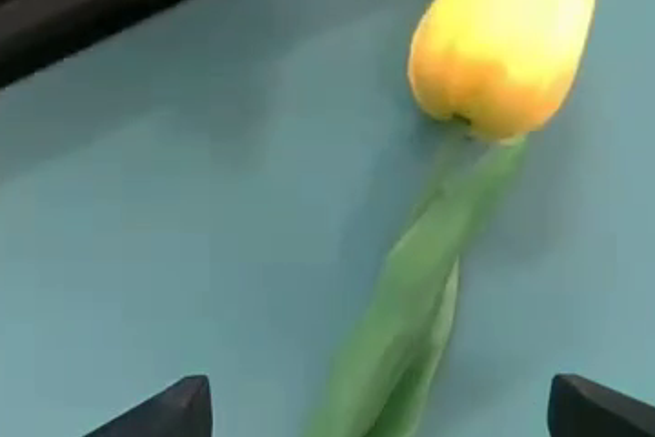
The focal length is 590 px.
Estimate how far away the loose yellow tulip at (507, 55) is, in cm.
12.6
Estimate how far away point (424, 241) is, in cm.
14.5
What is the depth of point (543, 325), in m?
0.15
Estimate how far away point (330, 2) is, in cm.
14.2
